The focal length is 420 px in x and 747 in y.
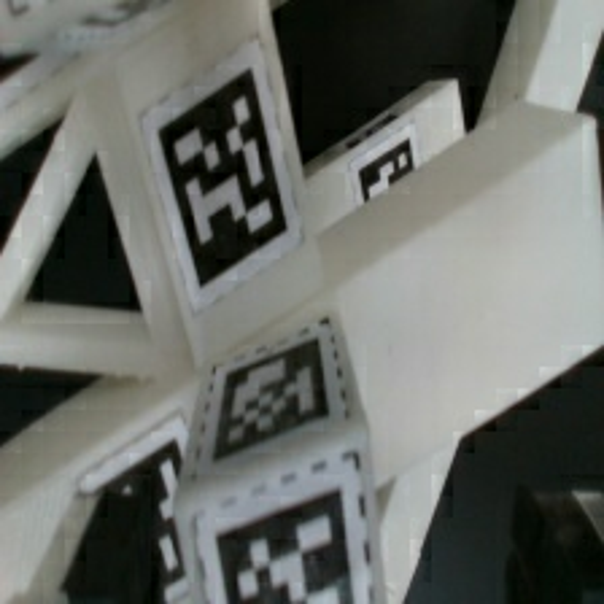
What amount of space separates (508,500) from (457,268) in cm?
16.4

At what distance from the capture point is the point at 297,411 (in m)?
0.075

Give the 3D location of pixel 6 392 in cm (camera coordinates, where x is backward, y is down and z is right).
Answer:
(-19.6, 2.5, -13.8)

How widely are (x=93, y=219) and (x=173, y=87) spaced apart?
11.8 cm

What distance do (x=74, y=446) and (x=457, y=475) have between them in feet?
0.595

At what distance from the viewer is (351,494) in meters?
0.069

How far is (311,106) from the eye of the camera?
0.615ft

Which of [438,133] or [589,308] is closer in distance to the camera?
[589,308]

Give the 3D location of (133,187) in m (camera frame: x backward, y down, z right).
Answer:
(-0.097, -0.014, -0.039)

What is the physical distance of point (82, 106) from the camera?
94mm

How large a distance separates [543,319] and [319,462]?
2.51 inches

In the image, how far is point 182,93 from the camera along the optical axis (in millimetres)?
87

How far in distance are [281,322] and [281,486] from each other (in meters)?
0.032

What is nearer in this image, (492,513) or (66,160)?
(66,160)

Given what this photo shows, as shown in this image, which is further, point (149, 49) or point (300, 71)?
point (300, 71)

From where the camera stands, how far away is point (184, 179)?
0.295 feet

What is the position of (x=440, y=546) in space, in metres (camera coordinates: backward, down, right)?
(-0.227, 0.074, 0.071)

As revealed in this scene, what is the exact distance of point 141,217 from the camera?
0.323ft

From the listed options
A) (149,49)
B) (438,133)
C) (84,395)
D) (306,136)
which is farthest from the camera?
(306,136)

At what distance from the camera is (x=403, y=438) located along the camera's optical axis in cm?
10.4

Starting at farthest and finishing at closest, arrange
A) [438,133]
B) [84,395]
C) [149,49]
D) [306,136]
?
[306,136]
[438,133]
[84,395]
[149,49]

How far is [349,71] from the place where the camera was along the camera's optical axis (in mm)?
187
